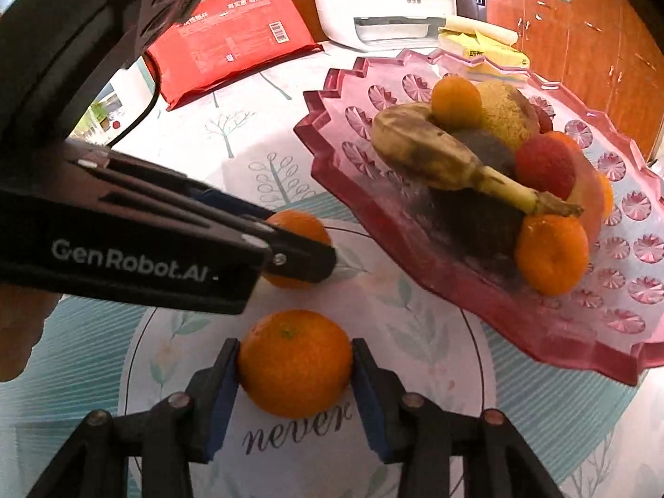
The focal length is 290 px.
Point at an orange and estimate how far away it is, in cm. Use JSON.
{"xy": [294, 363], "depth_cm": 9.5}
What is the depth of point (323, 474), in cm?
10.2
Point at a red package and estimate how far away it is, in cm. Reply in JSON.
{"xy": [235, 33], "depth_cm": 33.5}
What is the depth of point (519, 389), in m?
0.099
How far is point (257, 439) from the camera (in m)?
0.116
